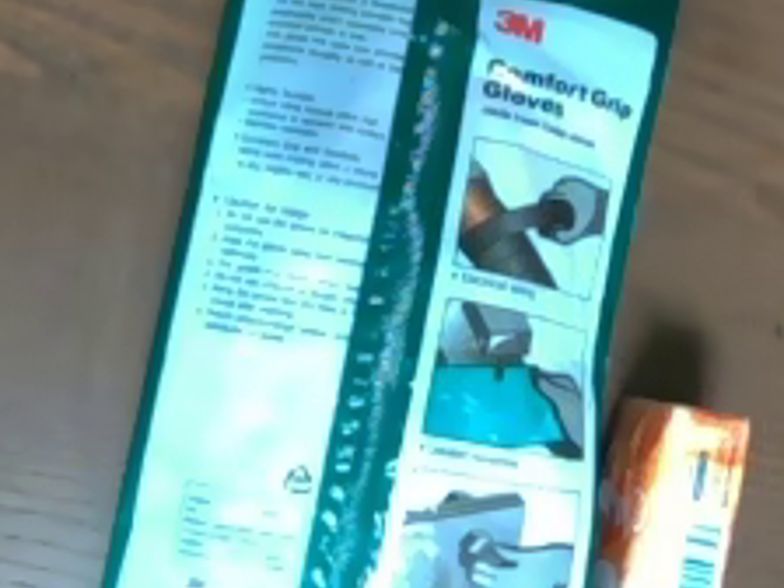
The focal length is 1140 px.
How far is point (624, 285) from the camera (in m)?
0.380
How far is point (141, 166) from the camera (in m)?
0.365
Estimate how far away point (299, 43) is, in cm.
33.3
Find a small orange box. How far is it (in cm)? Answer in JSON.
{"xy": [673, 477], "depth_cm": 32.1}
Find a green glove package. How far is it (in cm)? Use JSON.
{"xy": [362, 477], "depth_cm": 31.3}
